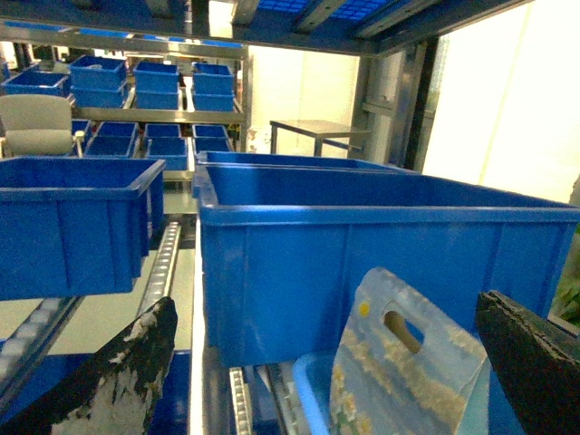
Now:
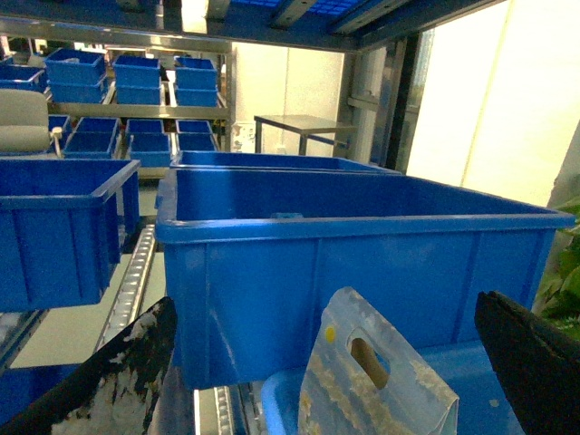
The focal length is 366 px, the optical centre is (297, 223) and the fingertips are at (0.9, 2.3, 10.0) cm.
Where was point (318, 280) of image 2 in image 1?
[348, 266]
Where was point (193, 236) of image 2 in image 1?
[235, 219]
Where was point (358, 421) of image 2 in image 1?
[392, 386]
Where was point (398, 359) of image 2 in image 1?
[432, 325]
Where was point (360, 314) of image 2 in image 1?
[393, 289]
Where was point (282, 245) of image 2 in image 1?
[315, 230]
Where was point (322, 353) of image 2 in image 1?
[356, 328]
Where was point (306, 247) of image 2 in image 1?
[337, 234]
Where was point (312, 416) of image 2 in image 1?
[345, 387]
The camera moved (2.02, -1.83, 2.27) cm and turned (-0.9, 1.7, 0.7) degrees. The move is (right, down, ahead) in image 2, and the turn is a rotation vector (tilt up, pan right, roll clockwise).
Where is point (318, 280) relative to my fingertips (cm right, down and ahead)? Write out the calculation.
Match in image 1: (348, 266)
Lens distortion: small
Without the rotation = (348, 266) rotated by (0.9, -1.7, -0.7) degrees = (337, 259)
Parallax in y = 259 - 280 = -21 px
Pixels from centre = 259 - 223 = 36 px
Depth = (focal length · move down - pixels from centre · move ahead) / parallax = (366 · (-1.83) - 36 · 2.27) / (-21) = (-669.78 - 81.72) / (-21) = -751.5 / (-21) = 35.8 cm
Right of the camera = (x - centre x) · depth / focal length = (318 - 297) · 35.8 / 366 = 2.1 cm
Down from the camera = (y - centre y) · depth / focal length = (280 - 223) · 35.8 / 366 = 5.6 cm
From the fingertips = (right, down, depth) - fingertips = (2.1, 5.6, 35.8) - (0.9, 2.3, 10.0) = (1.2, 3.3, 25.8) cm
Would the fingertips close on that exact spot? no
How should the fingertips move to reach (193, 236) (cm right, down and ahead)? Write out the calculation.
Match in image 1: (235, 219)
Lens distortion: small
Without the rotation = (235, 219) rotated by (0.9, -1.7, -0.7) degrees = (224, 214)
Parallax in x = 224 - 193 = 31 px
Pixels from centre = 224 - 297 = -73 px
Depth = (focal length · move right - pixels from centre · move ahead) / parallax = (366 · 2.02 - (-73) · 2.27) / 31 = (739.32 - (-165.71)) / 31 = 905.03 / 31 = 29.2 cm
Right of the camera = (x - centre x) · depth / focal length = (193 - 297) · 29.2 / 366 = -8.3 cm
Down from the camera = (y - centre y) · depth / focal length = (236 - 223) · 29.2 / 366 = 1.0 cm
From the fingertips = (right, down, depth) - fingertips = (-8.3, 1.0, 29.2) - (0.9, 2.3, 10.0) = (-9.2, -1.3, 19.2) cm
Would the fingertips close on that exact spot? no
